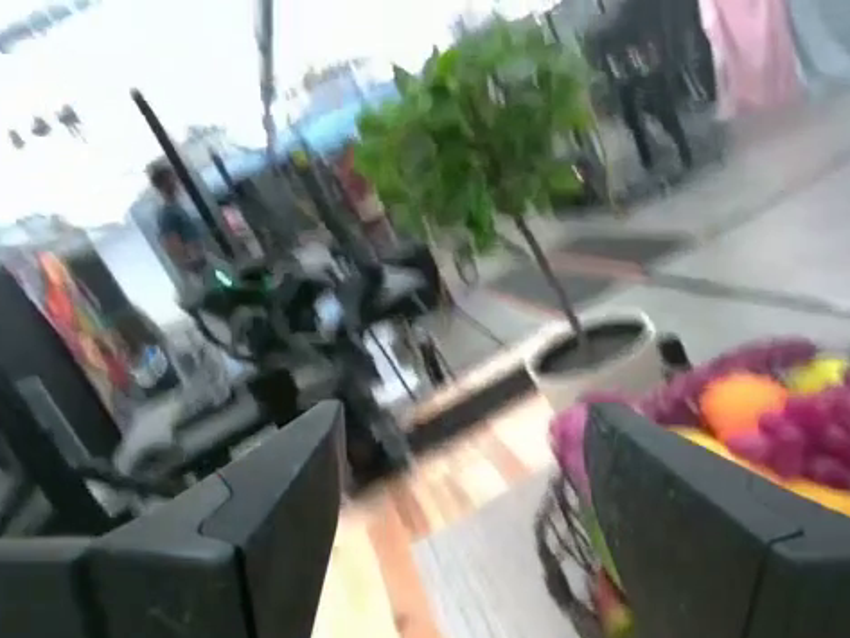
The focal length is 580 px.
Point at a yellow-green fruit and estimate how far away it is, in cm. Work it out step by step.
Pixel: (818, 376)
Edge pixels: (787, 385), (849, 364)
Span in pixels = √((849 − 787)² + (385 − 364)²) = 65 px
True span ≈ 4.6 cm
Depth = focal length × true span ÷ span in pixels = 580 × 4.6 ÷ 65 = 41.0 cm
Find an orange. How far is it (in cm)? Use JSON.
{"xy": [741, 396], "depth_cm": 41.5}
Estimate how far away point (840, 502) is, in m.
0.33
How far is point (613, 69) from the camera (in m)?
4.30
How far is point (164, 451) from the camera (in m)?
1.18
